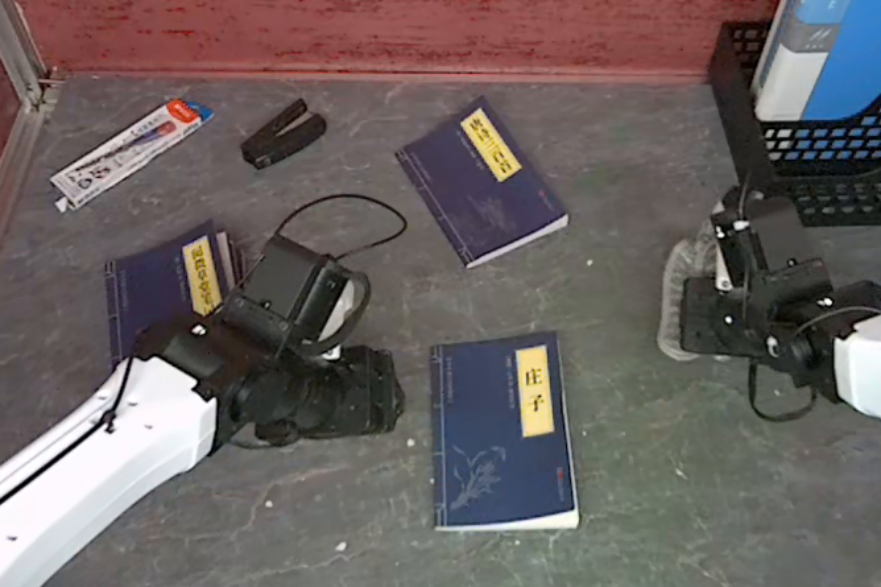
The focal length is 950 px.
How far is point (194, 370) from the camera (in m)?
0.579
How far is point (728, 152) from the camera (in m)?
1.165
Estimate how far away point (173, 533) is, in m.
0.873
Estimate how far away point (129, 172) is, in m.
1.130
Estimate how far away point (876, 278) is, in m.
1.057
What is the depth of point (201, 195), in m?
1.117
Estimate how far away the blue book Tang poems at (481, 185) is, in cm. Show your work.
Physical size ≈ 12.9 cm
Endpoints: (434, 214), (528, 156)
Size in the image = sqrt((528 - 434)^2 + (214 - 156)^2) = 110 px
Depth = focal length * physical size / size in the image = 950 * 12.9 / 110 = 111.4 cm
